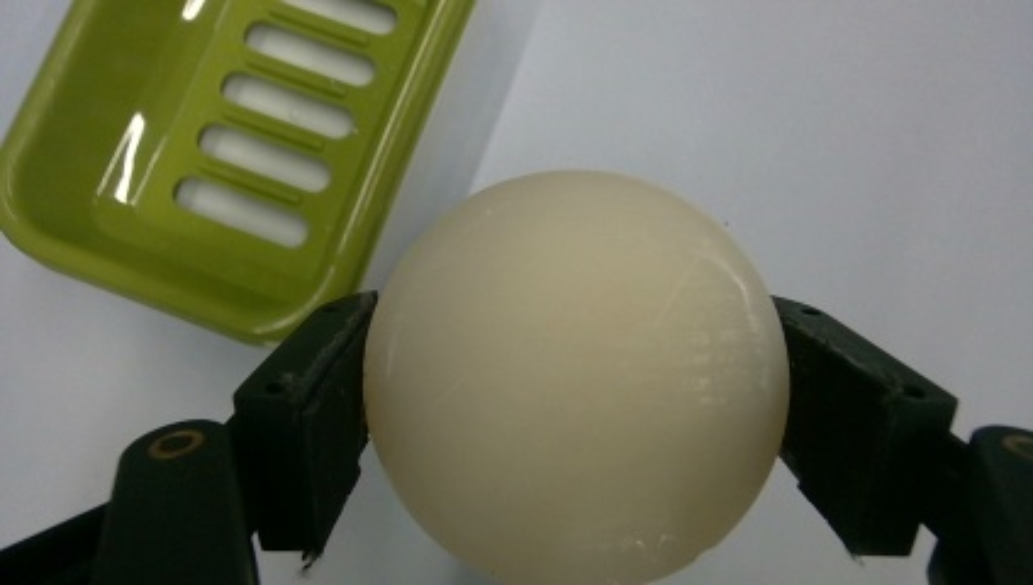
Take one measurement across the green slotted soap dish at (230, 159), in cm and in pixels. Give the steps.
Physical size: about 9.1 cm
Edges: (52, 49), (393, 187)
Size in pixels = sqrt((393 - 52)^2 + (187 - 49)^2) = 368 px
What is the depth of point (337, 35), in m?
0.159
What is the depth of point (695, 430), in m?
0.075
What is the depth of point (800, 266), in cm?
16.1
